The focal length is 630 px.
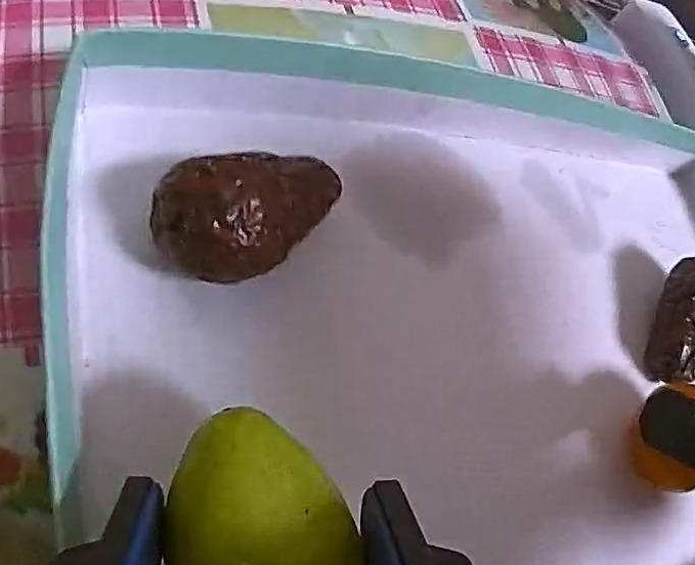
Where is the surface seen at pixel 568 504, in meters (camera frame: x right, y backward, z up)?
(0.072, -0.181, -0.068)

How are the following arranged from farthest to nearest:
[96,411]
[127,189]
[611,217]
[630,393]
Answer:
1. [611,217]
2. [630,393]
3. [127,189]
4. [96,411]

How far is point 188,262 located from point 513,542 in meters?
0.120

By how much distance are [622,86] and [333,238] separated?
0.705 feet

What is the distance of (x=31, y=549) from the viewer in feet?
0.397

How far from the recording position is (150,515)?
0.098 meters

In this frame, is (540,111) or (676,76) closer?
(540,111)

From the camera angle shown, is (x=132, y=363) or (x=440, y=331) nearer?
(x=132, y=363)

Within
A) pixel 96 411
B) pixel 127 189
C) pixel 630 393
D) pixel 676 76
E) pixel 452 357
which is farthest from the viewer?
pixel 676 76

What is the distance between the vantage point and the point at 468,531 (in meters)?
0.164

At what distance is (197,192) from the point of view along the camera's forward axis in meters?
0.141

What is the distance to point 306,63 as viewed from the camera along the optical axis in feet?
0.600

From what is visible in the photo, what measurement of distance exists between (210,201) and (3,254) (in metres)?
0.060

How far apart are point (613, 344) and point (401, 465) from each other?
0.340 feet

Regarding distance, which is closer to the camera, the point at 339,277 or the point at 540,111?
the point at 339,277

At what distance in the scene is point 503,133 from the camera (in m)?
0.233

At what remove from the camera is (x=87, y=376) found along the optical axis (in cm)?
13.9

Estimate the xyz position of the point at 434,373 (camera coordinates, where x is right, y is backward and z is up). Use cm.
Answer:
(2.5, -18.0, -2.6)

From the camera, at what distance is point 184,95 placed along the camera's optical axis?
0.177m

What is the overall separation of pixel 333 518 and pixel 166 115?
0.420ft

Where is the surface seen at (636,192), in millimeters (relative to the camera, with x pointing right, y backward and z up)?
(134, -267, 42)

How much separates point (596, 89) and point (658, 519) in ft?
0.660

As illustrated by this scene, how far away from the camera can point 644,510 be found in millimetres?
194
